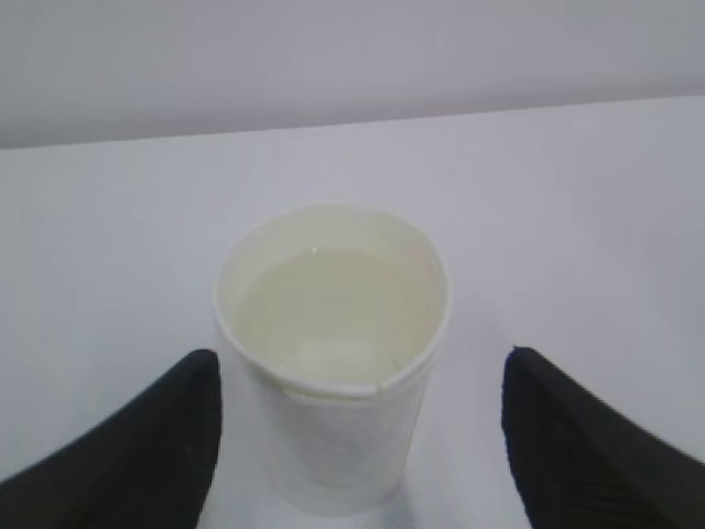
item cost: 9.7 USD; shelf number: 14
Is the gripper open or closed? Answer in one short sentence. The gripper is open.
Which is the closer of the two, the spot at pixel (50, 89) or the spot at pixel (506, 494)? The spot at pixel (506, 494)
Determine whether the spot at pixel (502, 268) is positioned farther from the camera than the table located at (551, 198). No
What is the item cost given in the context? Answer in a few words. 9.7 USD
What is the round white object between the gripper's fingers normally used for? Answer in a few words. Holding drinks
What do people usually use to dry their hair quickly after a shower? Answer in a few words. A hair dryer
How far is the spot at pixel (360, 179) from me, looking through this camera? About 369 millimetres
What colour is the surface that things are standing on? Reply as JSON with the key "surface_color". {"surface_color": "white"}
